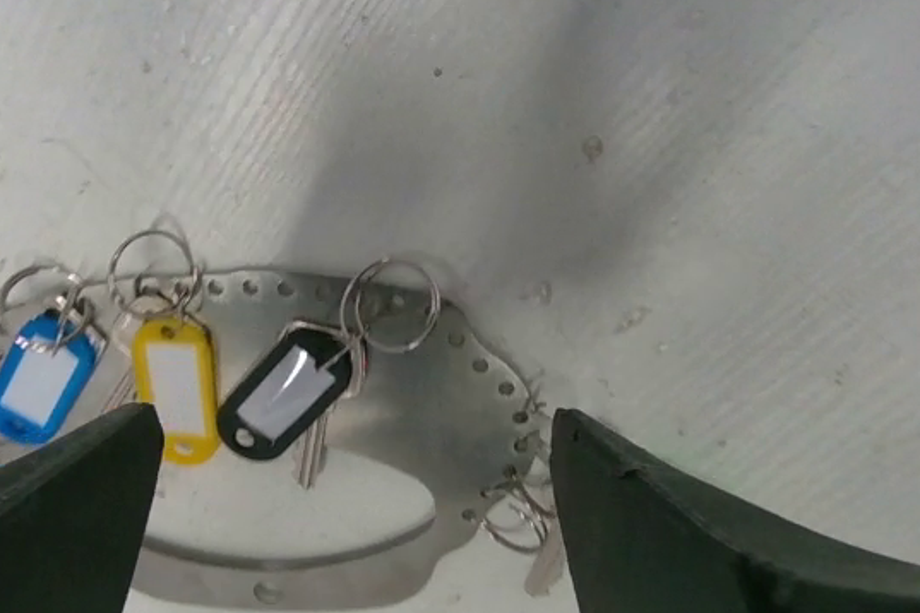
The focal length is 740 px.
the yellow key near (177, 387), width Answer: around 0.023 metres
Give me the depth of the yellow key near (177, 387). Answer: around 0.210 metres
How far apart, point to point, are the labelled blue key near (40, 379) and the black key near (280, 396)? Answer: around 0.073 metres
the depth at the black key near (280, 396)? Answer: around 0.206 metres
